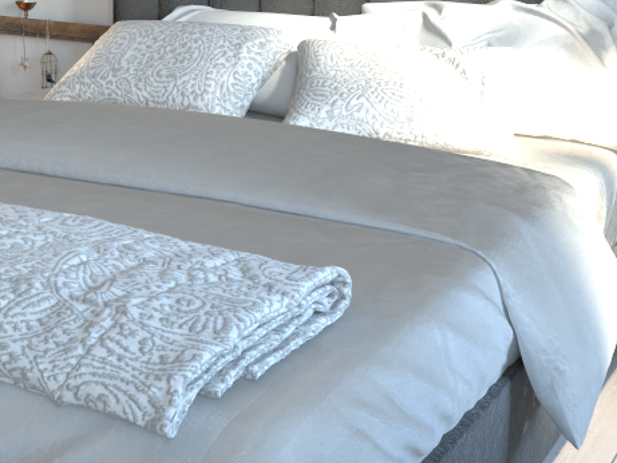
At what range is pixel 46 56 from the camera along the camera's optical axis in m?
3.86

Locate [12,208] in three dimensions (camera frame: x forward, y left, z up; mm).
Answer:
(1694, 416, 34)

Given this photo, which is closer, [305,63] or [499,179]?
[499,179]

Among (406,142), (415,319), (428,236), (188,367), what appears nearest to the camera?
(188,367)

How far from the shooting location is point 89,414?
1.28 m

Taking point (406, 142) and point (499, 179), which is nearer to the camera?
point (499, 179)

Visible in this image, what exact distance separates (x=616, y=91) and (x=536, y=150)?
0.27m

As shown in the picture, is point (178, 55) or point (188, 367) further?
point (178, 55)

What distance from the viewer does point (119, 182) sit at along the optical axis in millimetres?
2095

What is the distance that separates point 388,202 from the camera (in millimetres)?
1942

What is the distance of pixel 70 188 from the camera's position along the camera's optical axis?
203 cm

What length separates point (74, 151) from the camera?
216cm

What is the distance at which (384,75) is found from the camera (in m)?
2.57

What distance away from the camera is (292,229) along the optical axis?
1850mm

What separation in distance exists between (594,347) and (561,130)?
849 millimetres

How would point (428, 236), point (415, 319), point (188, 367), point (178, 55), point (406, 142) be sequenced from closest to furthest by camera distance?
1. point (188, 367)
2. point (415, 319)
3. point (428, 236)
4. point (406, 142)
5. point (178, 55)

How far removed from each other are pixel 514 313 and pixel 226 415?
27.8 inches

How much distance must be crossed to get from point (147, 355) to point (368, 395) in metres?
0.27

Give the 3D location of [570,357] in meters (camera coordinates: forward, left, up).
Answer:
(1.85, -0.41, -0.20)

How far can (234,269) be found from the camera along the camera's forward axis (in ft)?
4.87

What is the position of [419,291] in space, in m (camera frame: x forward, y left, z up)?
(1.64, -0.15, -0.08)

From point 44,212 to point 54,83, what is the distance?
2.34 metres

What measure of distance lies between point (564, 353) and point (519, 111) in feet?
3.20
